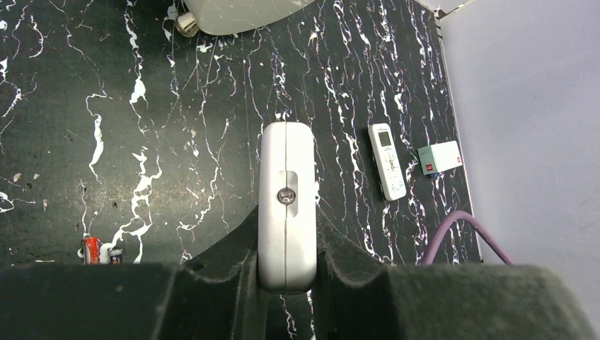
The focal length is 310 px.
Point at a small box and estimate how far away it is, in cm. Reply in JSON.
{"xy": [440, 159], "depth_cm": 61.0}
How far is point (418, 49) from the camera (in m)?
0.715
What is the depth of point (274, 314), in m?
0.359
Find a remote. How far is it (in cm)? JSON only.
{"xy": [380, 132], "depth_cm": 52.1}
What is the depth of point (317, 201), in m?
0.433
